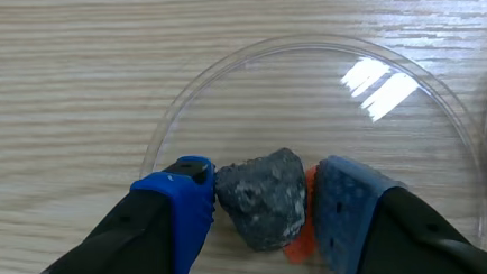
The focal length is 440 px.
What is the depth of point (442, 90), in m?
0.121
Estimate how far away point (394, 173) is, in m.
0.122
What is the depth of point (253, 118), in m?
0.128
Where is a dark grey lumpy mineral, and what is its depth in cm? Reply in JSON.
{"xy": [262, 191], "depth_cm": 12.4}
